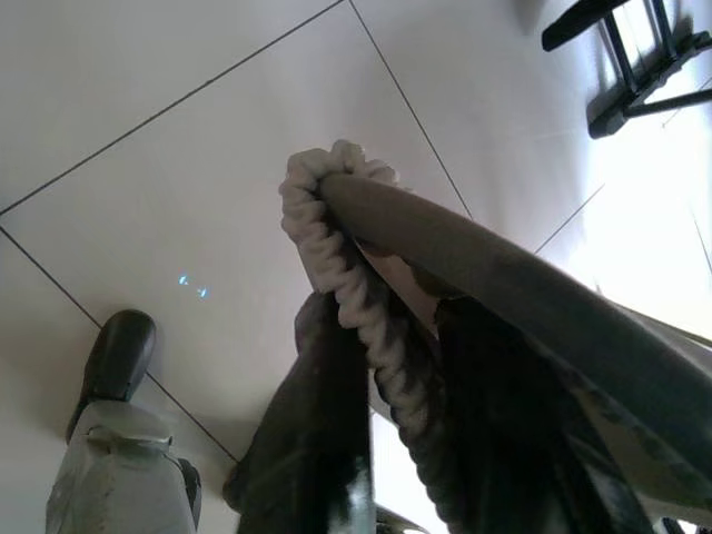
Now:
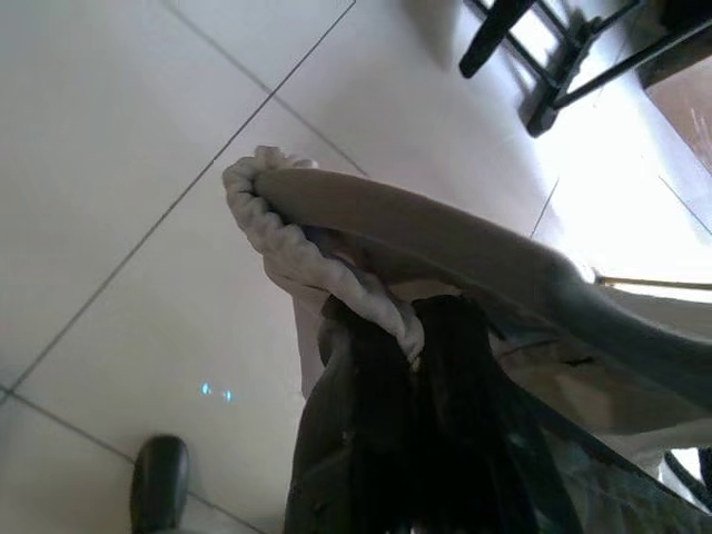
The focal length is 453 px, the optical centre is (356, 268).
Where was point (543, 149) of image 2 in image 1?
[598, 153]
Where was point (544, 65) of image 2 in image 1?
[632, 64]
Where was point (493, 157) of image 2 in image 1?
[545, 144]
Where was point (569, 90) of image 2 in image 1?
[646, 101]
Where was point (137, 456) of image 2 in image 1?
[105, 323]
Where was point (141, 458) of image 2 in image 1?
[108, 326]
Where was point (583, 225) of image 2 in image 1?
[604, 242]
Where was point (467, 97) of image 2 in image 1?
[540, 71]
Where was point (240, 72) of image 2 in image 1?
out of view
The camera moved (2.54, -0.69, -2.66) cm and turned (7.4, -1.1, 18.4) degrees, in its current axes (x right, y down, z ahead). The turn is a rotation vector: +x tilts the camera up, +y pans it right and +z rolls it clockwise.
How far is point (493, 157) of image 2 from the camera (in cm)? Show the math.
Same point in image 1: (545, 144)
Lens distortion: small
Without the rotation = (545, 144) rotated by (-7.4, 1.1, -18.4) degrees = (510, 151)
Parallax in x = 510 - 493 = 17 px
Pixels from centre = 510 - 356 = 154 px
Depth = (focal length * move right - pixels from centre * move ahead) / parallax = (453 * 2.54 - 154 * (-2.66)) / 17 = (1150.62 - (-409.64)) / 17 = 1560.26 / 17 = 91.8 cm
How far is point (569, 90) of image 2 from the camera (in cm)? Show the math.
Same point in image 1: (646, 101)
Lens distortion: small
Without the rotation = (646, 101) rotated by (-7.4, 1.1, -18.4) degrees = (587, 83)
Parallax in x = 587 - 569 = 18 px
Pixels from centre = 587 - 356 = 231 px
Depth = (focal length * move right - pixels from centre * move ahead) / parallax = (453 * 2.54 - 231 * (-2.66)) / 18 = (1150.62 - (-614.46)) / 18 = 1765.08 / 18 = 98.1 cm
